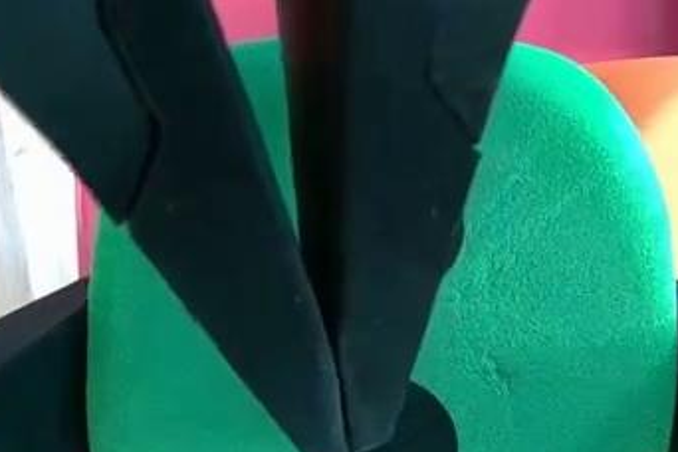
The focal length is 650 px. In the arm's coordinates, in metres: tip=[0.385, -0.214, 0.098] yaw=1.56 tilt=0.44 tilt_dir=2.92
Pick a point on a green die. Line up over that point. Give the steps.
Green die: pixel (560, 276)
Going straight down, the gripper lands at: (383, 304)
Error right in the image ≈ 0.015 m
Error up in the image ≈ 0.006 m
Image right, in the arm's axes = (cos(yaw), sin(yaw)) = (cos(1.56), sin(1.56)) = (0.011, 1.000)
Image up, in the arm's axes = (-sin(yaw), cos(yaw)) = (-1.000, 0.011)
Move = error right × image right + error up × image up = 0.015 × (0.011, 1.000) + 0.006 × (-1.000, 0.011) = (-0.006, 0.015) m
Goal = tip + move = (0.385, -0.214) + (-0.006, 0.015) = (0.379, -0.199) m
Distance to move = √((-0.006)² + 0.015²) = 0.016 m
Lined up already (within 0.02 m)? 0.016 < 0.02, so yes
